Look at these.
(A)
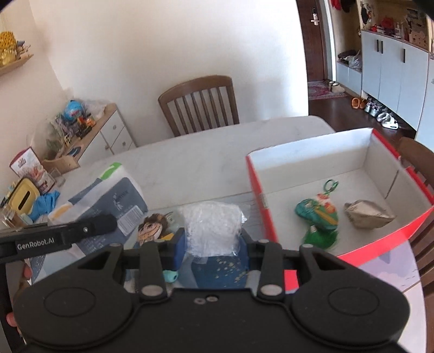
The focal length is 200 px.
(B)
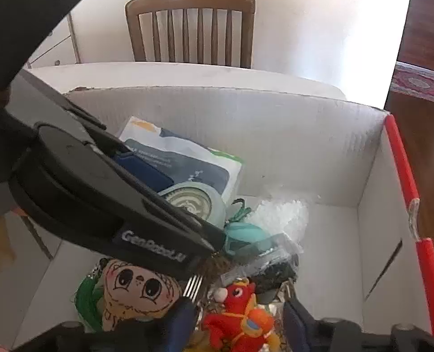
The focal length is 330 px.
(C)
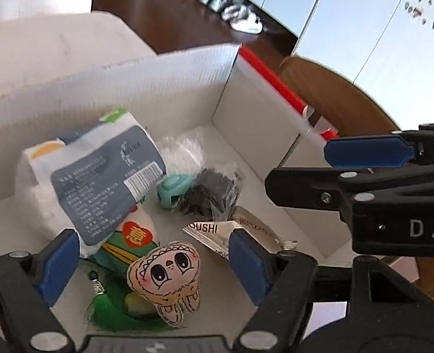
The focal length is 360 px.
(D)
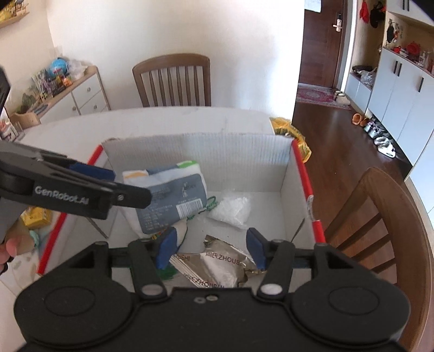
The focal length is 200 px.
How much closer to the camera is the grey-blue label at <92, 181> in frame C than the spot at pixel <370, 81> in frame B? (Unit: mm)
903
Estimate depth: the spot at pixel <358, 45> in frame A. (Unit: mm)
1701
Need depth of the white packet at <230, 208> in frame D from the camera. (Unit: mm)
274
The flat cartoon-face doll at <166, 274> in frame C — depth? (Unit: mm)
231
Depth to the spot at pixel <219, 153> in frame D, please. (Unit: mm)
271
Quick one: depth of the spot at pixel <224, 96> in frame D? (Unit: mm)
1168
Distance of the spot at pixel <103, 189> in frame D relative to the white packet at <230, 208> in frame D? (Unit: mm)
193
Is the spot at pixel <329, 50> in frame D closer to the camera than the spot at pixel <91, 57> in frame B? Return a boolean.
False
